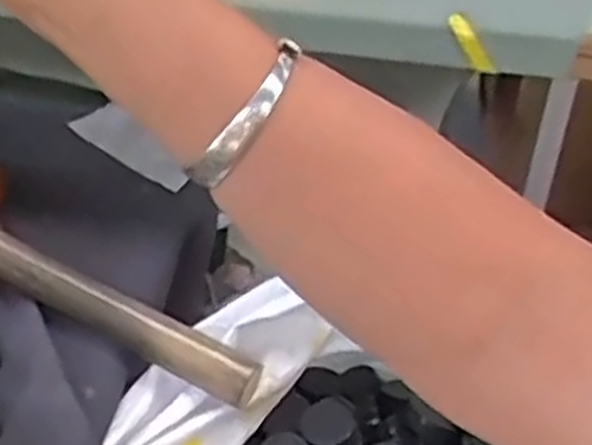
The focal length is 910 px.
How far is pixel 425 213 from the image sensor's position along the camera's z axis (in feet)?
1.062

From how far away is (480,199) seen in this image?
0.335 metres

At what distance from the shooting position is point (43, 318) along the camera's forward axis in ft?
1.870

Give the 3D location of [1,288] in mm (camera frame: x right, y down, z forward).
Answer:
(-196, 44, 588)

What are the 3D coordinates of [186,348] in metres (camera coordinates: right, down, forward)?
(-0.066, 0.076, 0.543)

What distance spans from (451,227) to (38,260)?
1.084ft

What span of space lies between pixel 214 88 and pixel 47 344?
0.302 metres

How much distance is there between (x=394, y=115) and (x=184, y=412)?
28.4 cm

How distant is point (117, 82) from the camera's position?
311 millimetres

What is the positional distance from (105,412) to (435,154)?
0.289 m

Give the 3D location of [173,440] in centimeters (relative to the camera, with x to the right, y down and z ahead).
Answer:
(-7.4, 13.2, 54.6)

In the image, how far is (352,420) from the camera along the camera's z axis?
57.5 cm

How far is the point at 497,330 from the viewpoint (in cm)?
32.2

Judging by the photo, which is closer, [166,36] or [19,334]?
[166,36]

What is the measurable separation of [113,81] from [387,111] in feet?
0.327

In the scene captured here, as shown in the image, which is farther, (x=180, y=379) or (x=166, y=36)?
(x=180, y=379)

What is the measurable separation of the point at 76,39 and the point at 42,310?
0.309 meters

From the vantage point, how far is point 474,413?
350 mm

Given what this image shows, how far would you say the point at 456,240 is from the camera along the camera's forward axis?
32.5 cm

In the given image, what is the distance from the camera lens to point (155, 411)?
55.4cm
